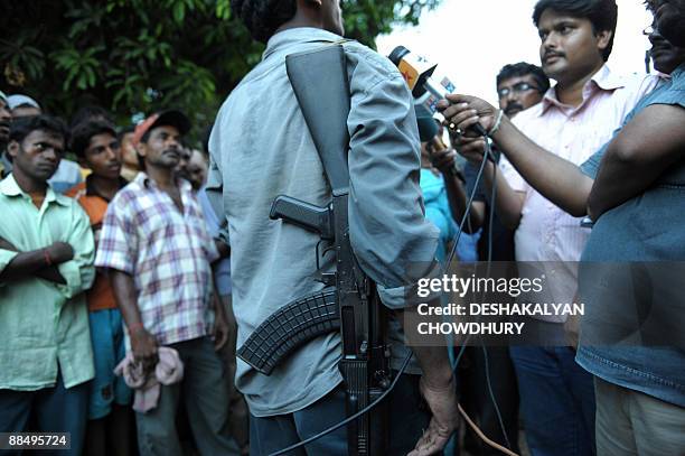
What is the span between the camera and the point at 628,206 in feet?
4.47

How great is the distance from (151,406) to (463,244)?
6.38 ft

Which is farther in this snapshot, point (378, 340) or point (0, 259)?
point (0, 259)

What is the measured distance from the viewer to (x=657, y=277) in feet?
4.19

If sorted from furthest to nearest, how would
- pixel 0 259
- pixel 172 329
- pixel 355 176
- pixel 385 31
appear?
pixel 385 31
pixel 172 329
pixel 0 259
pixel 355 176

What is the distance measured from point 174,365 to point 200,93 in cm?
288

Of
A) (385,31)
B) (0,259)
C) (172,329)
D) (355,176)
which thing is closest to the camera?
(355,176)

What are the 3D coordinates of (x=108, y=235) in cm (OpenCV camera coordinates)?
(-118, 4, 283)

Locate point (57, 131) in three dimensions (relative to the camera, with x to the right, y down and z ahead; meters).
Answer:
(-1.46, -0.49, 2.87)

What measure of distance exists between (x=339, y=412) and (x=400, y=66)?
1.11 meters

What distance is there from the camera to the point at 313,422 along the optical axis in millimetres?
1432

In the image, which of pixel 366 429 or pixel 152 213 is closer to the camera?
pixel 366 429

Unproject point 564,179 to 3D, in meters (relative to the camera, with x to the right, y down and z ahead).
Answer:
(0.69, -0.15, 1.74)

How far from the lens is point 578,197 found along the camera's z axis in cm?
174

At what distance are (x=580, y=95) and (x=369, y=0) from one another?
12.8 feet

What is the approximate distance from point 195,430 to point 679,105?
2.92 meters

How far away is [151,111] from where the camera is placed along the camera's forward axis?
5.10 m

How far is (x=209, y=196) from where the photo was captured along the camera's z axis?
193 cm

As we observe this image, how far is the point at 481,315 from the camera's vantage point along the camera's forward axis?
177 centimetres

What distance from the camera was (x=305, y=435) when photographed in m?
1.44

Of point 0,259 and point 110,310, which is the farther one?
point 110,310

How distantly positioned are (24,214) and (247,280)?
1686mm

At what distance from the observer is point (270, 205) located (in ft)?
4.97
